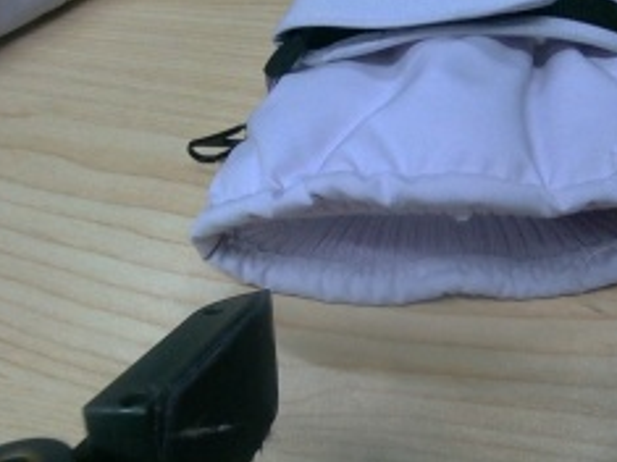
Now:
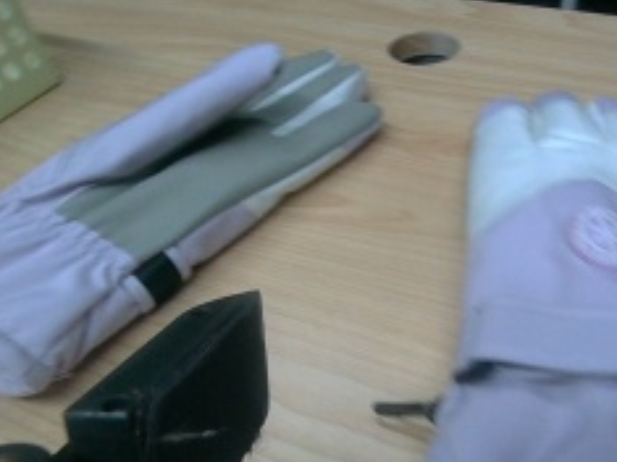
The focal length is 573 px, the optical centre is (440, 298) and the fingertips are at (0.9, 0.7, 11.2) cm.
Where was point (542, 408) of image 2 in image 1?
[367, 84]
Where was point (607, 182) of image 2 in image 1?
out of view
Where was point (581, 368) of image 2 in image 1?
[411, 22]
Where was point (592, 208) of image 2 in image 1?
out of view
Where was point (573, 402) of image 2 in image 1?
[403, 70]
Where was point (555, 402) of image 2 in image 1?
[384, 79]
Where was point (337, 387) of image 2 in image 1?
[151, 143]
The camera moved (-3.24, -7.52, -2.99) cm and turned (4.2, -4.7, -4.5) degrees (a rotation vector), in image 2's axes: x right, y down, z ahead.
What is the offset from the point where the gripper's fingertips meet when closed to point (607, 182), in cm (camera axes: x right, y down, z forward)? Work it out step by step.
Match in image 1: out of view, so can't triangulate
Depth by eye ≈ 23.2 cm
Right of the camera = (x − centre x) × depth / focal length = (607 − 440) × 23.2 / 573 = 6.8 cm
Down from the camera = (y − centre y) × depth / focal length = (182 − 298) × 23.2 / 573 = -4.7 cm
Offset = (right, down, depth) − fingertips = (6.8, -4.7, 23.2) − (0.9, 0.7, 11.2) = (5.9, -5.4, 12.0) cm
Is that point where the fingertips would close? no
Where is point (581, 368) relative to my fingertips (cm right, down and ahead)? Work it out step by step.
Match in image 1: (411, 22)
Lens distortion: small
Corrected for the turn = (411, 22) rotated by (-4.2, 4.7, 4.5) degrees = (478, 72)
Disparity in y = 72 − 368 = -296 px
Pixels from centre = 72 − 298 = -226 px
Depth = (focal length × move down − pixels from centre × move ahead) / disparity = (573 × (-7.52) − (-226) × (-2.99)) / (-296) = (-4308.96 − 675.74) / (-296) = -4984.7 / (-296) = 16.8 cm
Right of the camera = (x − centre x) × depth / focal length = (581 − 440) × 16.8 / 573 = 4.1 cm
Down from the camera = (y − centre y) × depth / focal length = (368 − 298) × 16.8 / 573 = 2.1 cm
Offset = (right, down, depth) − fingertips = (4.1, 2.1, 16.8) − (0.9, 0.7, 11.2) = (3.2, 1.4, 5.6) cm
Is that point where the fingertips would close? no
